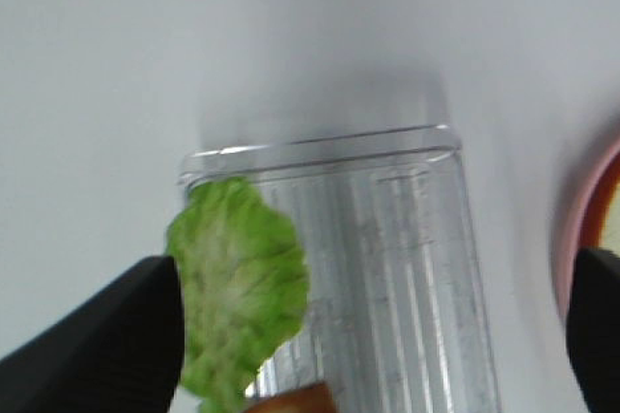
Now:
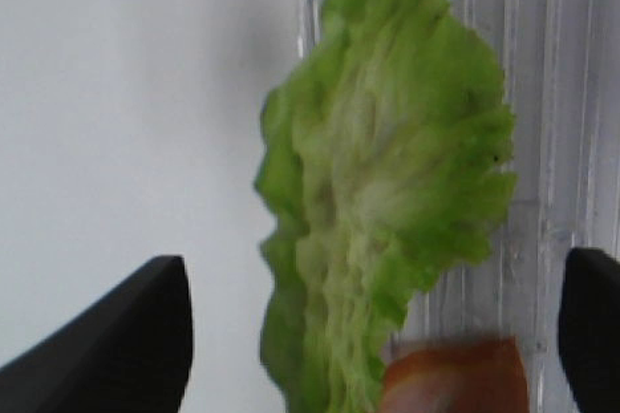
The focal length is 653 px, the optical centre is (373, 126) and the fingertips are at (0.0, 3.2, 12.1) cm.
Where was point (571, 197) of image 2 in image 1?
[342, 294]
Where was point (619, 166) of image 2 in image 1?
[362, 274]
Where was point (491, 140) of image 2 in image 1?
[293, 266]
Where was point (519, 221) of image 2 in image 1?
[317, 311]
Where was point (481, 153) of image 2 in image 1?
[288, 273]
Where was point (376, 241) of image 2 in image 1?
[235, 322]
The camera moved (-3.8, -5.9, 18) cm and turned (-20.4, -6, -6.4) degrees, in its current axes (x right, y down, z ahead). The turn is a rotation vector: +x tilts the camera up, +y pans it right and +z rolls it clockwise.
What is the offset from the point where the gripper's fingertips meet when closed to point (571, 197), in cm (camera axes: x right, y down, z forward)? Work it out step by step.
Same point in image 1: (342, 294)
Lens distortion: small
Without the rotation = (342, 294) rotated by (20.4, 6, 6.4) degrees = (406, 57)
Shift in x = 406 - 571 = -165 px
Pixels from centre = 406 - 373 = 33 px
Depth = (focal length × move right - pixels from centre × move ahead) / shift = (653 × (-3.8) - 33 × 18) / (-165) = (-2481.4 - 594) / (-165) = -3075.4 / (-165) = 18.6 cm
Right of the camera = (x - centre x) × depth / focal length = (571 - 373) × 18.6 / 653 = 5.6 cm
Down from the camera = (y - centre y) × depth / focal length = (197 - 126) × 18.6 / 653 = 2.0 cm
Offset = (right, down, depth) - fingertips = (5.6, 2.0, 18.6) - (0.0, 3.2, 12.1) = (5.6, -1.2, 6.5) cm
If I closed now, would that point be between the fingertips? no
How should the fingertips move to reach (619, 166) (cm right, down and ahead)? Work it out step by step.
Same point in image 1: (362, 274)
Lens distortion: small
Without the rotation = (362, 274) rotated by (20.4, 6, 6.4) degrees = (428, 41)
Shift in x = 428 - 619 = -191 px
Pixels from centre = 428 - 373 = 55 px
Depth = (focal length × move right - pixels from centre × move ahead) / shift = (653 × (-3.8) - 55 × 18) / (-191) = (-2481.4 - 990) / (-191) = -3471.4 / (-191) = 18.2 cm
Right of the camera = (x - centre x) × depth / focal length = (619 - 373) × 18.2 / 653 = 6.9 cm
Down from the camera = (y - centre y) × depth / focal length = (166 - 126) × 18.2 / 653 = 1.1 cm
Offset = (right, down, depth) - fingertips = (6.9, 1.1, 18.2) - (0.0, 3.2, 12.1) = (6.9, -2.1, 6.1) cm
If I closed now, would that point be between the fingertips? no
